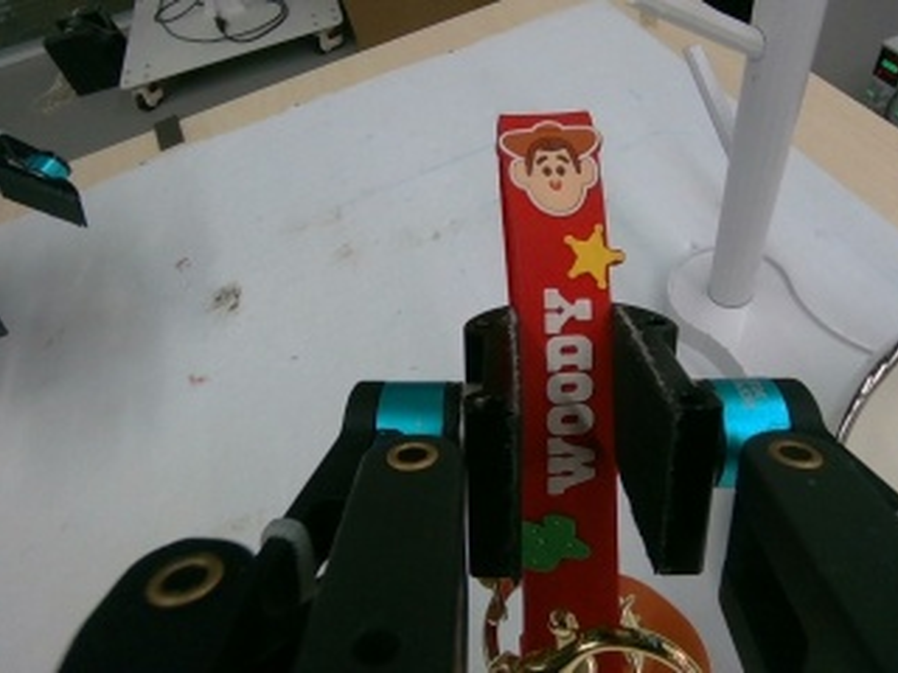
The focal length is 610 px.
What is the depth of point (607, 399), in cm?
10.7
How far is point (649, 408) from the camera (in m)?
0.083
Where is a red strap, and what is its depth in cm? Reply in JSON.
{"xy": [562, 259], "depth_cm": 10.7}
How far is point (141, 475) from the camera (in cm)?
29.0
